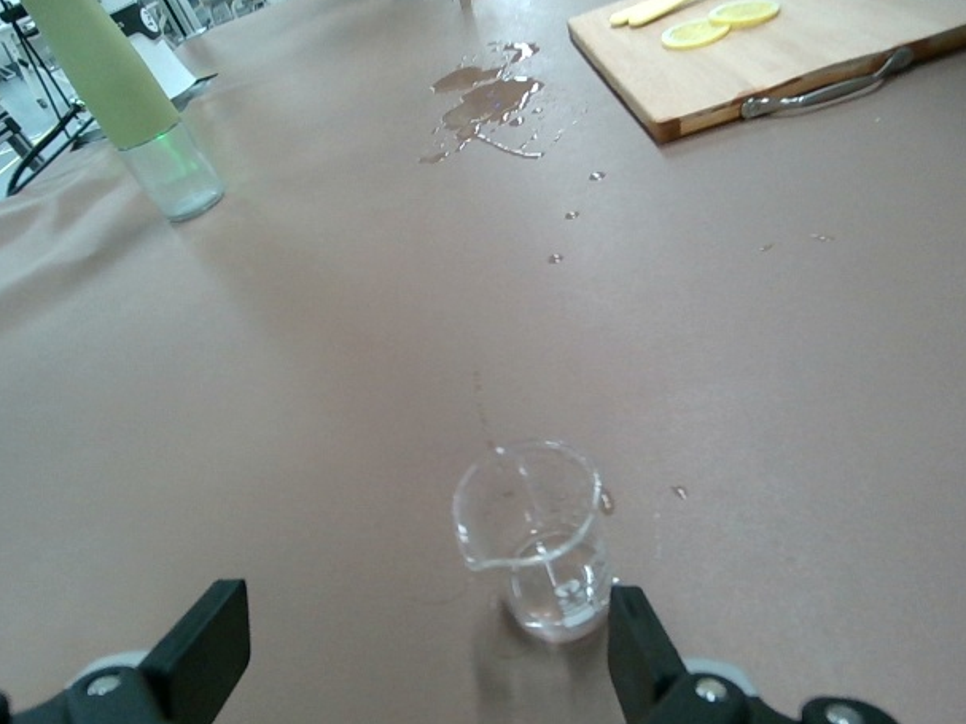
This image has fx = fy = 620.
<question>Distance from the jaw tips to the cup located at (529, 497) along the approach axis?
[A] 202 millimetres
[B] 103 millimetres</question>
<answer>B</answer>
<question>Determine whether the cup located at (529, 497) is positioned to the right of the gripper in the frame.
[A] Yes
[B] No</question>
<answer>A</answer>
